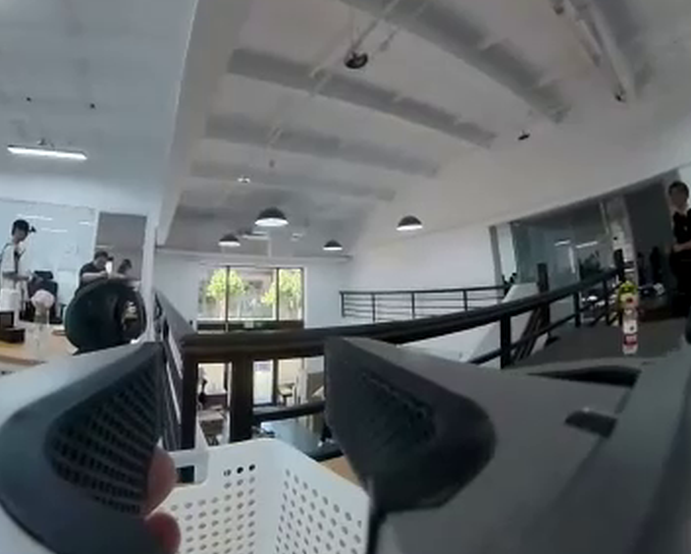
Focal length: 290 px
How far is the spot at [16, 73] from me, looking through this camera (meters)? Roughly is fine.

around 1.68 meters

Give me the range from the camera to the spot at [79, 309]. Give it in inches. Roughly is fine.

around 19 inches

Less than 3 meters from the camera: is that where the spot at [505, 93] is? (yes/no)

no

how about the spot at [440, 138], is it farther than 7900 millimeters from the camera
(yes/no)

no

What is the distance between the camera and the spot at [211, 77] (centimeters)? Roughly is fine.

around 113 centimeters

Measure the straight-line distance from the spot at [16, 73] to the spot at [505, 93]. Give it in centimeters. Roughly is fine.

around 765 centimeters

